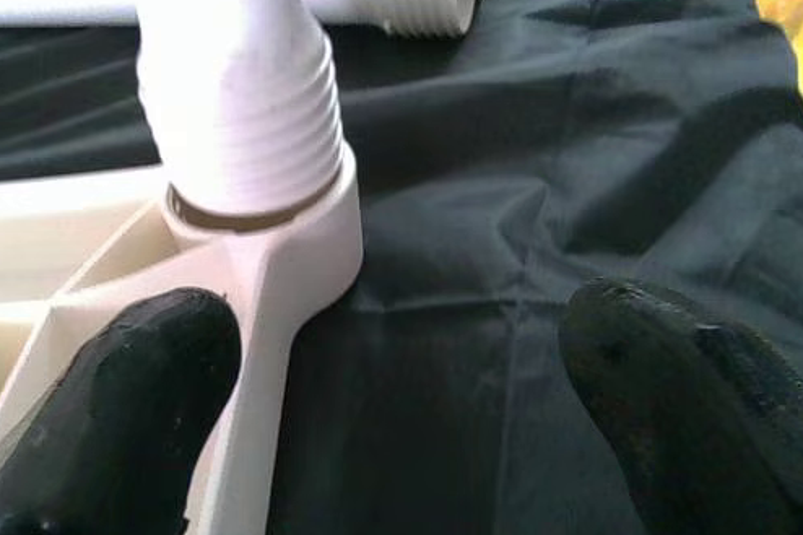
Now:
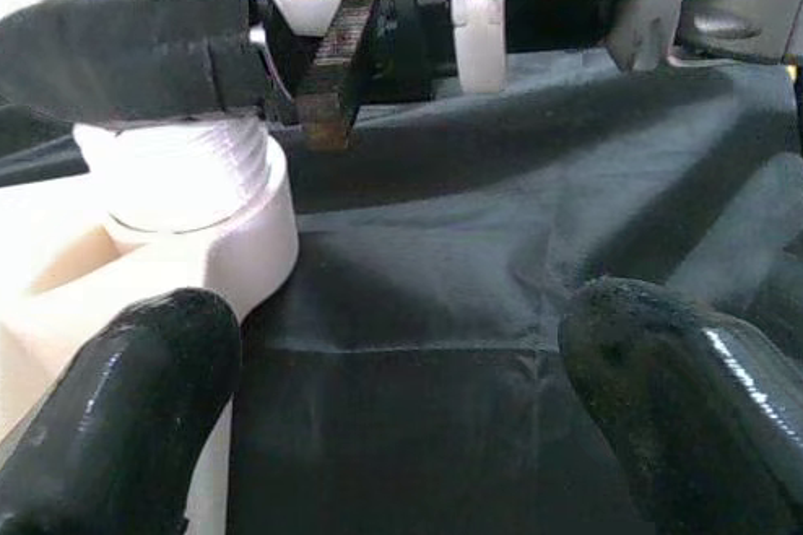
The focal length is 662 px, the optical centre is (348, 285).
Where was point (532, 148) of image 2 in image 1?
[531, 114]
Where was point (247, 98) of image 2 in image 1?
moved
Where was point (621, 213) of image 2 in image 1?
[615, 176]
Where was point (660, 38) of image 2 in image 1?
moved
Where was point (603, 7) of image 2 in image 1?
moved
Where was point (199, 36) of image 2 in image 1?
moved
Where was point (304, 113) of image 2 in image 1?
moved
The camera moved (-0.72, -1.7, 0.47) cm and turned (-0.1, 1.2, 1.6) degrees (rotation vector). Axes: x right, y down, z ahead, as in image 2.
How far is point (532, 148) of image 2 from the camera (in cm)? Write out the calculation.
Match in image 1: (531, 114)
Lens distortion: small
Without the rotation = (531, 114) rotated by (0.1, -1.2, -1.6) degrees = (511, 109)
Shift in y = 109 − 148 = -39 px
Pixels from centre = 109 − 285 = -176 px
Depth = (focal length × move down − pixels from centre × move ahead) ÷ shift = (662 × (-1.7) − (-176) × 0.47) ÷ (-39) = (-1125.4 − (-82.72)) ÷ (-39) = -1042.68 ÷ (-39) = 26.7 cm
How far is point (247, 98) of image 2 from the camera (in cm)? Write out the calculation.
Match in image 1: it moved, so can't triangulate
Depth ≈ 12.0 cm
